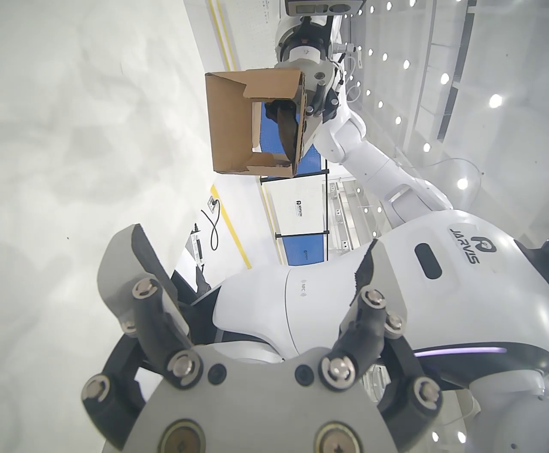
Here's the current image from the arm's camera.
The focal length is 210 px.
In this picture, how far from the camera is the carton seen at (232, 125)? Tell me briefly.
Around 18 cm.

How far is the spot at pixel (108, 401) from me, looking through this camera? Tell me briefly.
Maybe 6 cm.

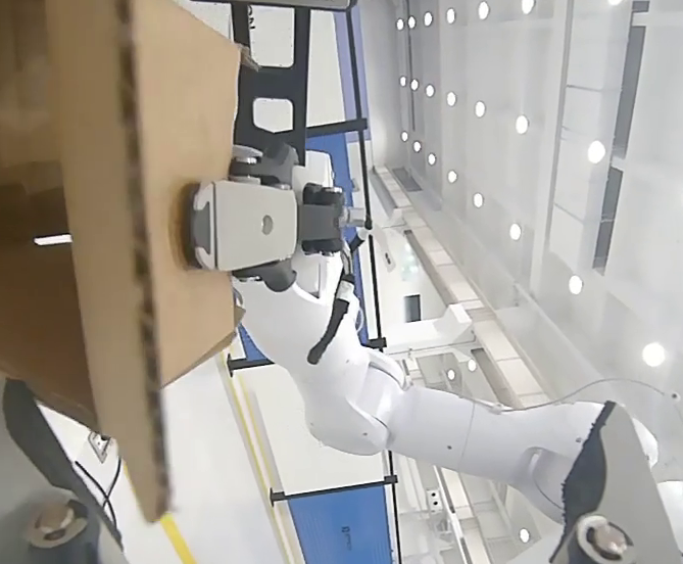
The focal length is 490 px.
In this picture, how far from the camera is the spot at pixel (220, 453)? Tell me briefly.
Around 290 cm.

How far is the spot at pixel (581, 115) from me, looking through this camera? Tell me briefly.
Maybe 535 cm.

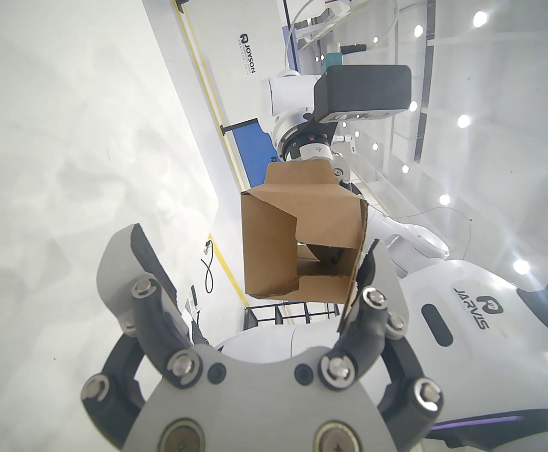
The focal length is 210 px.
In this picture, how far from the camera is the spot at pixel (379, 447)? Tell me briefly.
Around 4 cm.

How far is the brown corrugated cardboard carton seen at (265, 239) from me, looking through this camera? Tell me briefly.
Maybe 14 cm.

